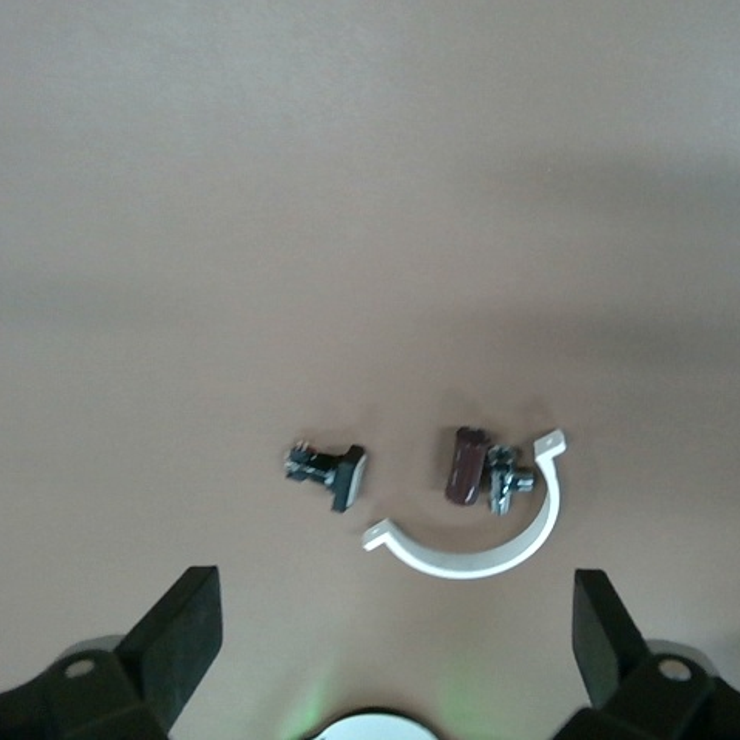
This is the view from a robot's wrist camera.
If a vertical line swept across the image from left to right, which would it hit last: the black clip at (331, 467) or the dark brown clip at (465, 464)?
The dark brown clip
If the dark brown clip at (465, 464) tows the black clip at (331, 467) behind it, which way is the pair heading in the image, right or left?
Right
